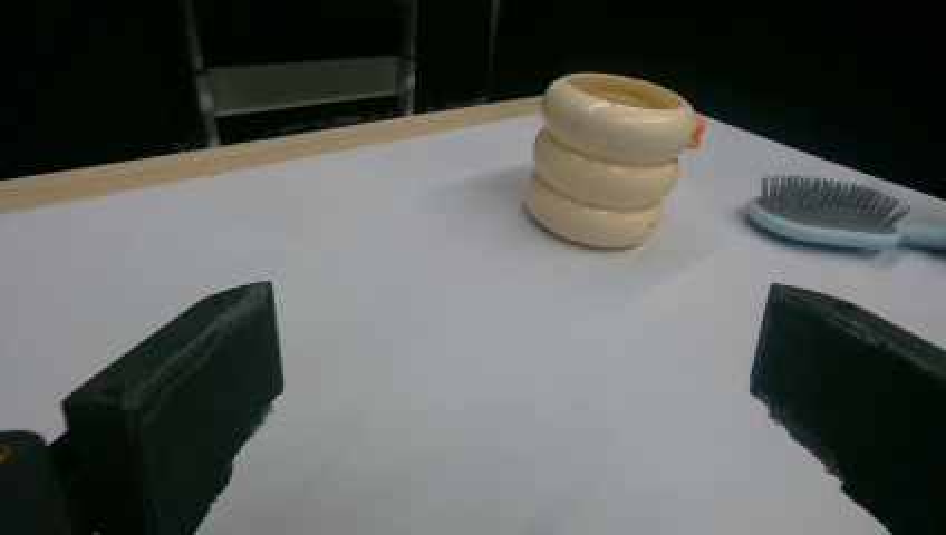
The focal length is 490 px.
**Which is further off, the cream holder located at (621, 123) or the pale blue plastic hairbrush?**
I'd go with the pale blue plastic hairbrush.

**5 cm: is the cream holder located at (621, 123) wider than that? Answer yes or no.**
yes

